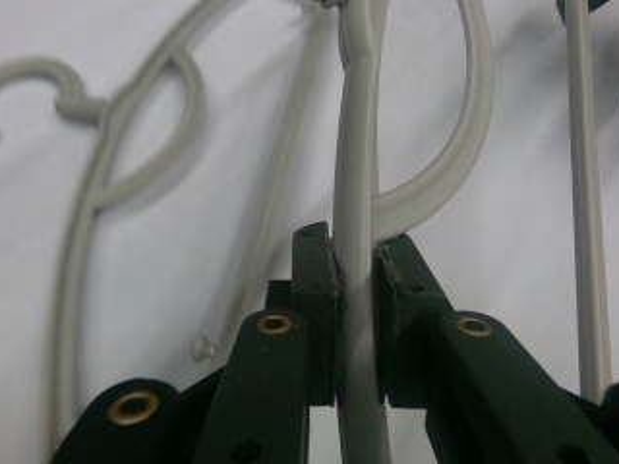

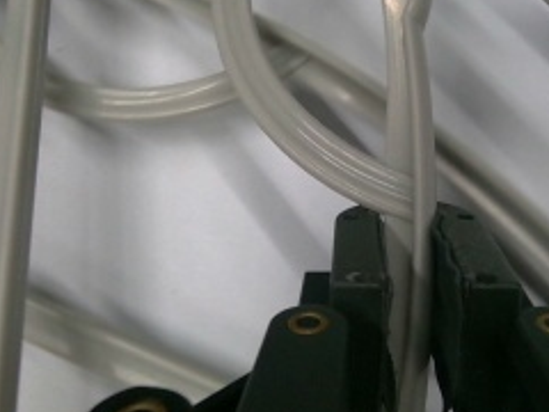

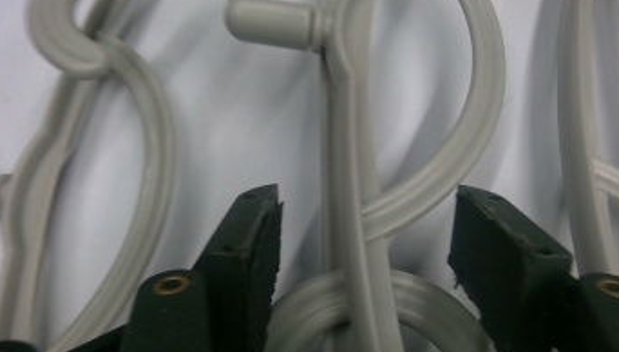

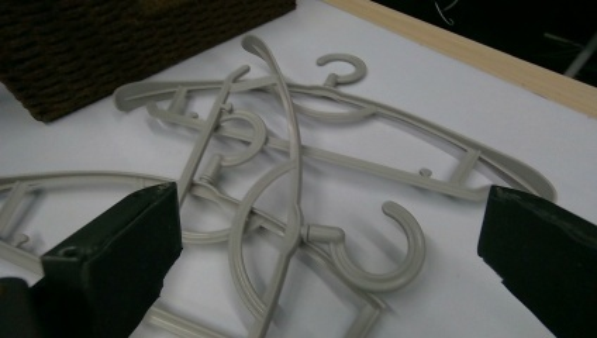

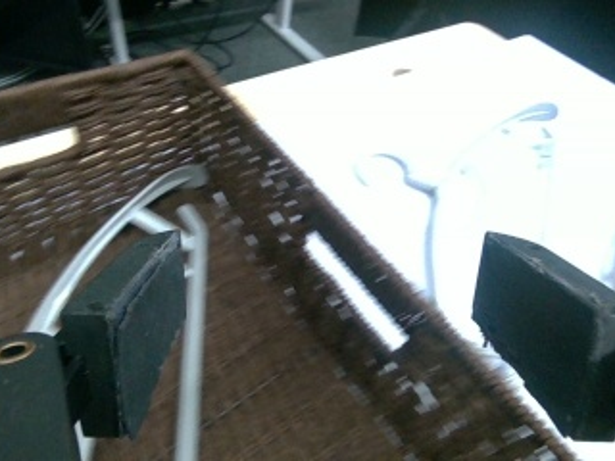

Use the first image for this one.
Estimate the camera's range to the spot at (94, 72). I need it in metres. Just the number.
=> 0.26
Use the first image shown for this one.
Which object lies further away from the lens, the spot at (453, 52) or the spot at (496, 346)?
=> spot at (453, 52)
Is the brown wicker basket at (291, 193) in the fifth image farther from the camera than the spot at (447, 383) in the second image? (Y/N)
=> Y
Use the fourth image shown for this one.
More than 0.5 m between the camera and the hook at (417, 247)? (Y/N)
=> N
